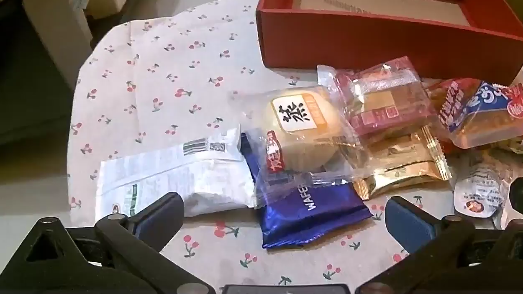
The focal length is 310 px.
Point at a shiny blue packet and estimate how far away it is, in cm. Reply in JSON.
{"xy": [295, 219], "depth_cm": 20.5}
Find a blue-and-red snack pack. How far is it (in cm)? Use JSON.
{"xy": [497, 113], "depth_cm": 18.9}
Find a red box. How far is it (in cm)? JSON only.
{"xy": [490, 47], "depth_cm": 25.6}
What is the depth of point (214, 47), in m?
0.346
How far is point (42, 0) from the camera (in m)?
0.332
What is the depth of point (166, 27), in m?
0.368
